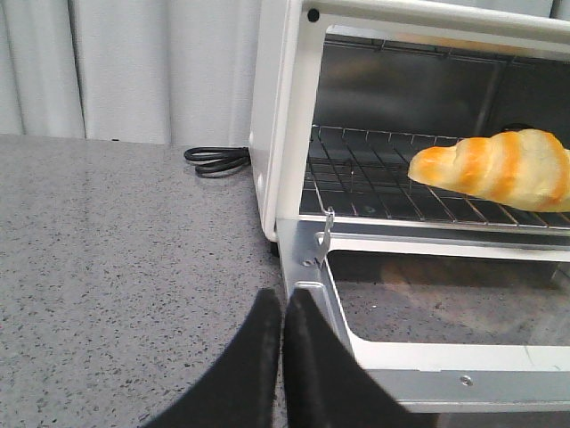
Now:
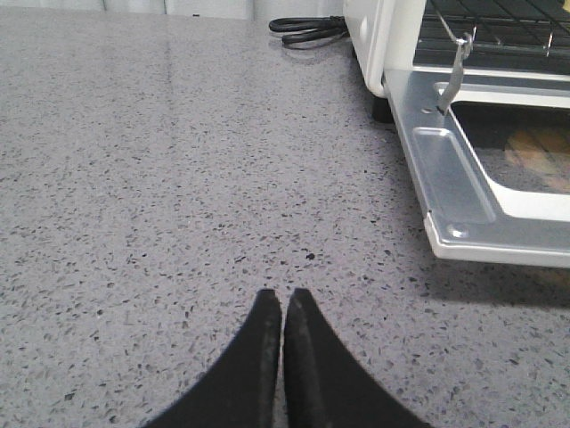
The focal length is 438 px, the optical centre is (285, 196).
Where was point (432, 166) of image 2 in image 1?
hidden
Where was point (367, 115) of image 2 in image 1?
[266, 250]
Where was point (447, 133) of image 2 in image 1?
[321, 286]
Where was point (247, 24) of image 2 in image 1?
[164, 150]
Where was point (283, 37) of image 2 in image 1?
[197, 167]
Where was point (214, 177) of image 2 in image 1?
[123, 327]
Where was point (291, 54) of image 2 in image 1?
[203, 184]
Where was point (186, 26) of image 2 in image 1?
[105, 153]
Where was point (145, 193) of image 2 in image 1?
[56, 351]
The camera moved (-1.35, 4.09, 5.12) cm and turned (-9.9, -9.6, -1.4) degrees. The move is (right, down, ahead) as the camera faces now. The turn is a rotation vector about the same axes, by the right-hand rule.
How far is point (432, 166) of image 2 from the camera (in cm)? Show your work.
Same point in image 1: hidden, so can't triangulate
Depth ~ 19.7 cm
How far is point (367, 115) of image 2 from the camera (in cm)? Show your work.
Same point in image 1: (266, 250)
Lens distortion: small
Without the rotation = (266, 250) rotated by (9.9, 9.6, 1.4) degrees = (339, 174)
Disparity in y = 174 - 115 = 59 px
Pixels from centre = 174 - 196 = -22 px
Depth = (focal length * move down - pixels from centre * move ahead) / disparity = (438 * 4.09 - (-22) * 5.12) / 59 = (1791.42 - (-112.64)) / 59 = 1904.06 / 59 = 32.3 cm
